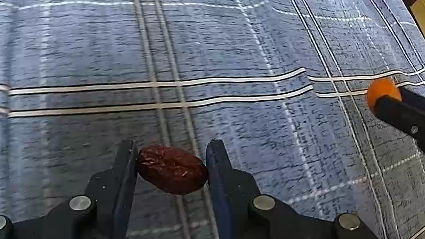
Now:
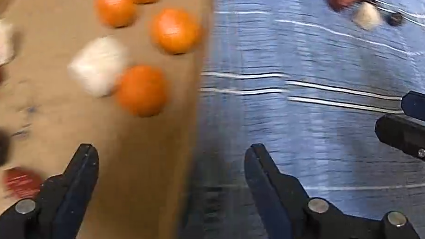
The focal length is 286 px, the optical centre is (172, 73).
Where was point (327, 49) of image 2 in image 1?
[83, 31]
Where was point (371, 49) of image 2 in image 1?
[168, 14]
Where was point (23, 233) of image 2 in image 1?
on the gripper
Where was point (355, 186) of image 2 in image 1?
hidden
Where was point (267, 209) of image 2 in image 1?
on the gripper
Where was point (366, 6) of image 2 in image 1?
out of view
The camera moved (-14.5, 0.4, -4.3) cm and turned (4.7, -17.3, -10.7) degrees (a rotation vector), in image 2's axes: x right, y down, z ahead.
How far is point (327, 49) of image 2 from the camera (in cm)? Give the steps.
In image 1: (83, 31)
Lens distortion: too large to triangulate
Estimated depth ≈ 24.2 cm
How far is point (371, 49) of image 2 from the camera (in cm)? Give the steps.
In image 1: (168, 14)
Lens distortion: too large to triangulate
Estimated depth ≈ 24.8 cm
